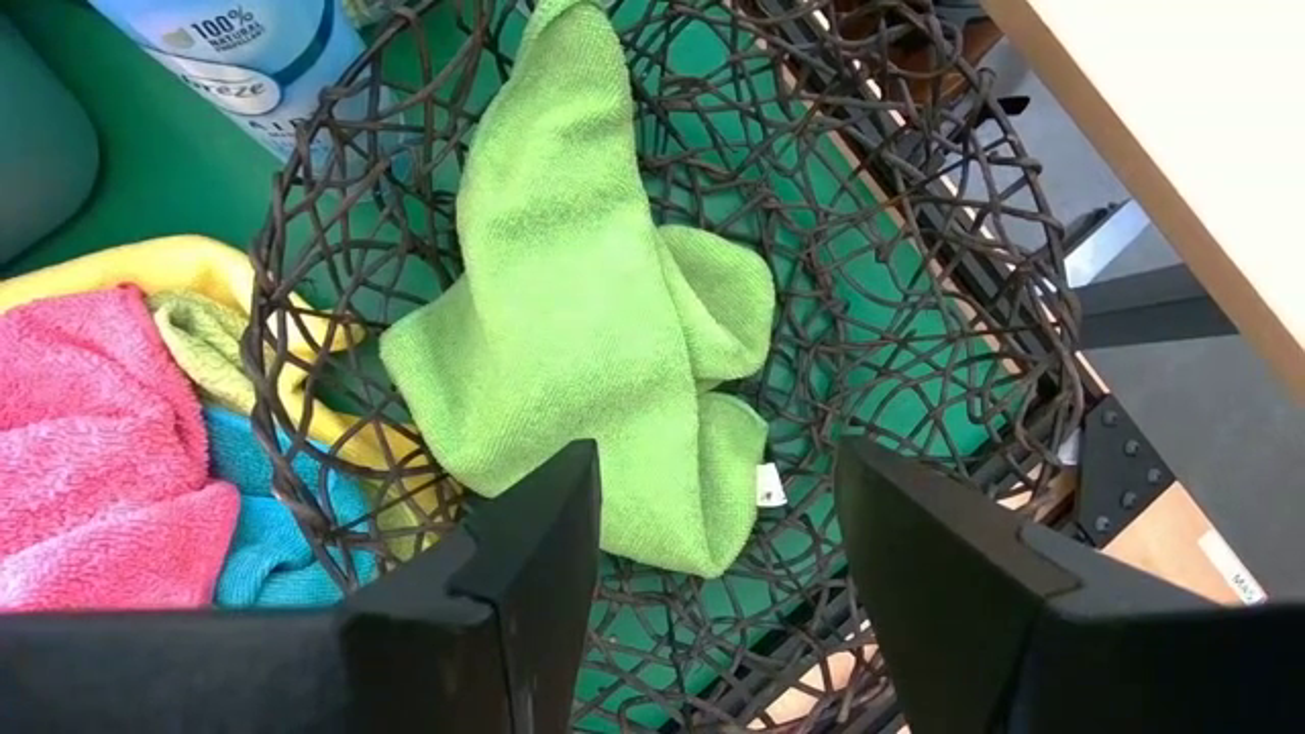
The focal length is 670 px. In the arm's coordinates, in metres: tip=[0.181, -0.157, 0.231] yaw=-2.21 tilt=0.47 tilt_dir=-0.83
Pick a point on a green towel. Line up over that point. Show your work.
Green towel: at (592, 347)
Spot straight below the gripper: (642, 453)
Error right in the picture ≈ -0.019 m
Error up in the picture ≈ 0.041 m
Picture right, in the arm's axes = (cos(yaw), sin(yaw)) = (cos(-2.21), sin(-2.21)) = (-0.597, -0.803)
Picture up, in the arm's axes = (-sin(yaw), cos(yaw)) = (0.803, -0.597)
Move = error right × picture right + error up × picture up = -0.019 × (-0.597, -0.803) + 0.041 × (0.803, -0.597) = (0.044, -0.009) m
New position = tip + move = (0.181, -0.157) + (0.044, -0.009) = (0.225, -0.166) m
Distance to move = √(0.044² + (-0.009)²) = 0.045 m
Lined up to begin with (within 0.02 m)? 0.045 ≥ 0.02, so no
